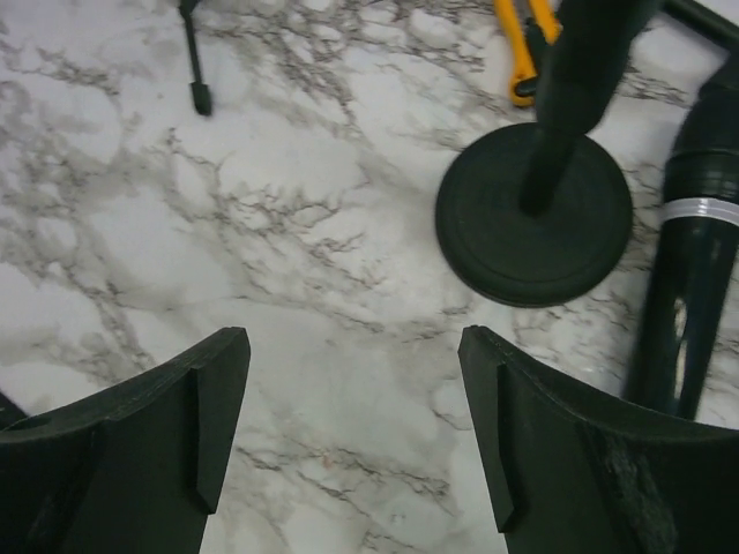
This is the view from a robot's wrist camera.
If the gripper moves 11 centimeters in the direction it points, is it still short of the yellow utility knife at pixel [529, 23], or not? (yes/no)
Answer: yes
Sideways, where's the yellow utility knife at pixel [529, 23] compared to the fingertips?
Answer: I'd say 4.1 inches to the right.
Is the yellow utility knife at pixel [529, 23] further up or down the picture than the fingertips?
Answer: The yellow utility knife at pixel [529, 23] is further up in the picture.
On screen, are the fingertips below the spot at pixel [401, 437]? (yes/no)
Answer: No.
